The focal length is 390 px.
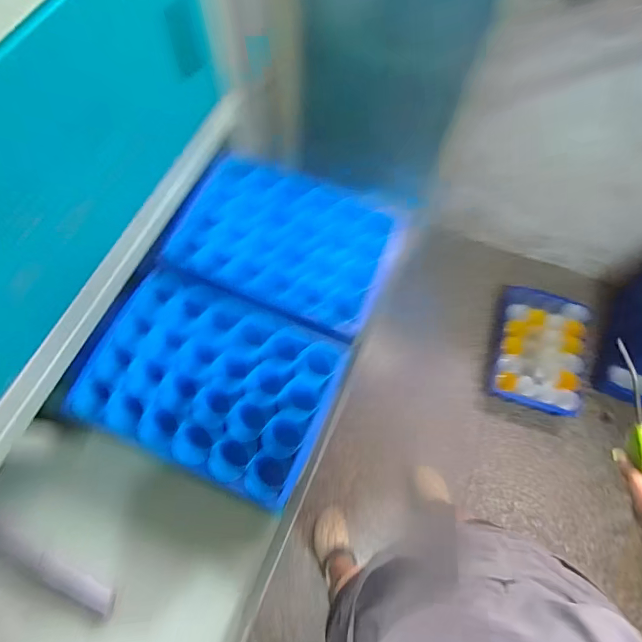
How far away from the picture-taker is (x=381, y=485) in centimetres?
123.3

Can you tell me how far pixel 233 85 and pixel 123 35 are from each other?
23.3 cm

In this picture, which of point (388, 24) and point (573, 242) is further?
point (573, 242)

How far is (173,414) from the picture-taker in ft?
2.128

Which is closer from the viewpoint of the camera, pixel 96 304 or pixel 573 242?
pixel 96 304

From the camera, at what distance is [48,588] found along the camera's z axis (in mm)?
743

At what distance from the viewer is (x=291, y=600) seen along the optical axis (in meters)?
1.126

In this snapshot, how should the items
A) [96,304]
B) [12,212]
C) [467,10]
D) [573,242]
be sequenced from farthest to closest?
[573,242] → [467,10] → [96,304] → [12,212]

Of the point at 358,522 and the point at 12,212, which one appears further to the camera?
the point at 358,522

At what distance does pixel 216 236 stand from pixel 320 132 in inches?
23.50

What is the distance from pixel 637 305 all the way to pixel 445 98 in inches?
37.95

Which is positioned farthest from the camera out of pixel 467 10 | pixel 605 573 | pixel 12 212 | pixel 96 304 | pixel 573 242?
pixel 573 242

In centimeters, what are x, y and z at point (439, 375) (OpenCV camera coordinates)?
(41.4, 19.2, 138.4)

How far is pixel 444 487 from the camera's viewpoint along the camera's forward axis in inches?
45.44

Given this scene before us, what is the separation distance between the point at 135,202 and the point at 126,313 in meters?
0.187

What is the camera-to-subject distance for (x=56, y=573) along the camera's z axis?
2.459ft

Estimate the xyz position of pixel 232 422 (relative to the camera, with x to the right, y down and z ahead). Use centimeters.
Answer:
(-14.2, 16.4, 63.9)

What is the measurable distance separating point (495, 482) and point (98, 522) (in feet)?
3.718

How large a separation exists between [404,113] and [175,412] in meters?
0.949

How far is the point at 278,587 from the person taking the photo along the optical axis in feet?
3.697

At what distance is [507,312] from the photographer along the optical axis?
4.457 feet

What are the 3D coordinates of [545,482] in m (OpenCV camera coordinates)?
(0.704, 0.507, 1.237)

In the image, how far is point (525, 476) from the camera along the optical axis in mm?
1262
